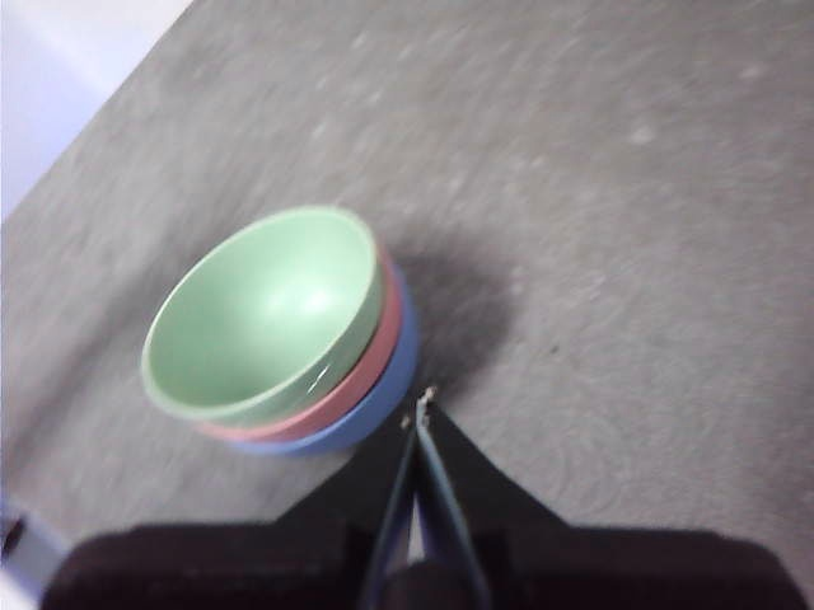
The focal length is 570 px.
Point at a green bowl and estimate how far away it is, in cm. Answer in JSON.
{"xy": [263, 327], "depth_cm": 40.4}
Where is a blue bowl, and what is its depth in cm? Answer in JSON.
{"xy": [386, 394], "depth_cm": 32.2}
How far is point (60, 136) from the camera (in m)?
0.810
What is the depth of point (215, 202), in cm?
58.9
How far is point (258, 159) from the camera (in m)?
0.601
